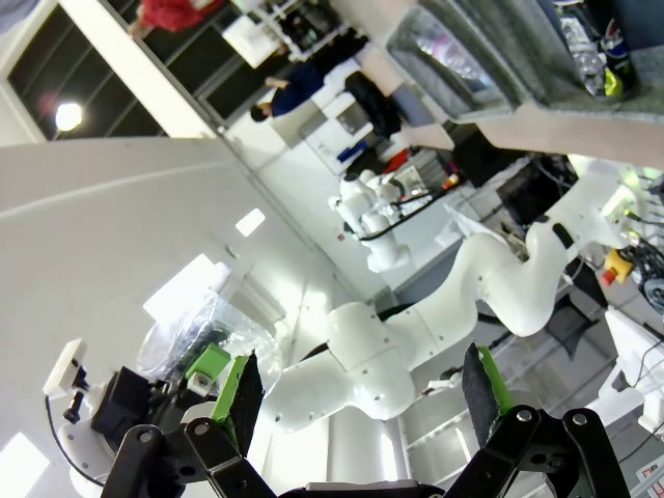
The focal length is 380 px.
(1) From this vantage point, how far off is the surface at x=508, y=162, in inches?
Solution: 67.0 inches
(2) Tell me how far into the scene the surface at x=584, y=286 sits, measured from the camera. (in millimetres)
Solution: 2172 millimetres
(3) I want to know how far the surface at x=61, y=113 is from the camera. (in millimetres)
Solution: 3498 millimetres
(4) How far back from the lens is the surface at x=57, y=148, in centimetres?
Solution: 209.0 centimetres
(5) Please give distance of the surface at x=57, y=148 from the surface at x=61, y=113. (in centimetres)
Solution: 214.9 centimetres
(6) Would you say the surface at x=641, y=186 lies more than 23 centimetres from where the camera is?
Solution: Yes
